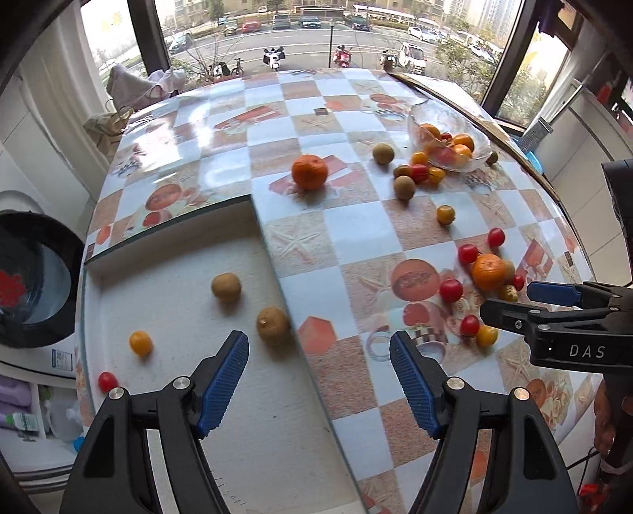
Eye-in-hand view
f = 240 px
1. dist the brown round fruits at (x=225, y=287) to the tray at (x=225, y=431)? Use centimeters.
11.9 centimeters
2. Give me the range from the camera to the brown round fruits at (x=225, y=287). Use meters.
0.182 meters
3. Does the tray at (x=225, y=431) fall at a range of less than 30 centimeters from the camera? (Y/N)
Y
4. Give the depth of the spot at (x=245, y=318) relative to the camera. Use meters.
0.193 meters
